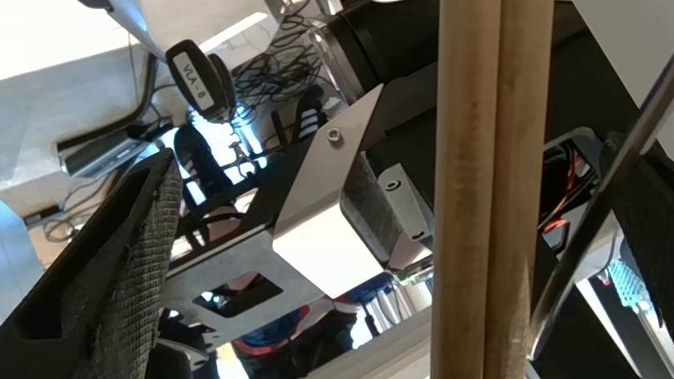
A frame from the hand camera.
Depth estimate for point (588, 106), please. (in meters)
Roughly 0.316 m
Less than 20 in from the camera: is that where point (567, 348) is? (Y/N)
Y
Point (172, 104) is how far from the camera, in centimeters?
Roughly 131.5 cm
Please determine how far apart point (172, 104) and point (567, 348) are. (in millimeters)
Roughly 1206 mm
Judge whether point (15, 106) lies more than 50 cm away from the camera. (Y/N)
Y
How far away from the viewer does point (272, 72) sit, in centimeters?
Roughly 136.0 cm
